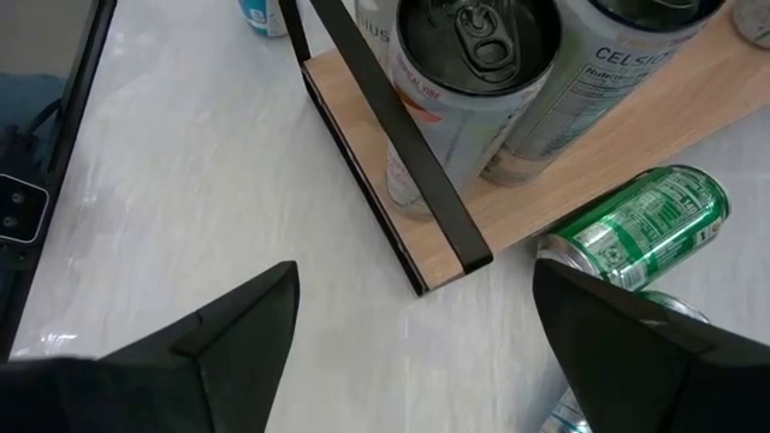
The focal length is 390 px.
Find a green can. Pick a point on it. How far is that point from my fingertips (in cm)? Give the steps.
Where the fingertips would meet: pixel (417, 282), depth ≈ 10.9 cm
Green can: pixel (640, 230), depth ≈ 24.8 cm
Ahead = object depth - fingertip depth = 24.8 - 10.9 = 13.9 cm
Right of the fingertips ≈ 15.8 cm
Down from the fingertips ≈ -1.0 cm
Straight-line distance = √(ahead² + right² + down²) = √(13.9² + 15.8² + (-1.0)²) = 21.1 cm
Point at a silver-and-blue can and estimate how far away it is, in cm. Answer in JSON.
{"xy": [273, 25], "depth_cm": 33.5}
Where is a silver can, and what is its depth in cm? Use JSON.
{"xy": [744, 23], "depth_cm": 29.9}
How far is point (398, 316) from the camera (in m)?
0.29
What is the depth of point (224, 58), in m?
0.35
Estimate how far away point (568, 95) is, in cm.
16.3
